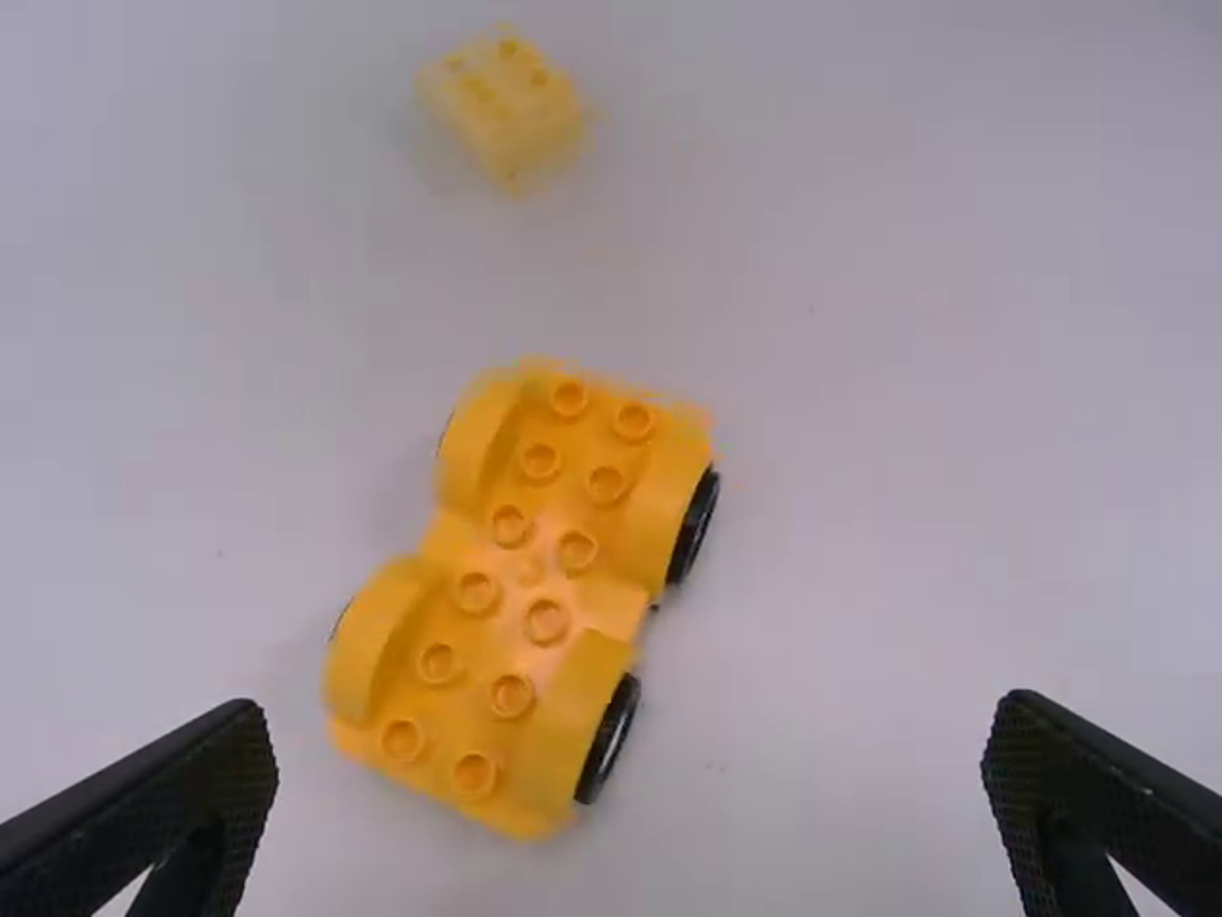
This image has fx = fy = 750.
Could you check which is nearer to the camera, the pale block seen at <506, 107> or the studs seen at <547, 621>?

the studs

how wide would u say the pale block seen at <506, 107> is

approx. 4.5 cm

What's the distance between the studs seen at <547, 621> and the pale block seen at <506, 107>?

approx. 14.9 cm

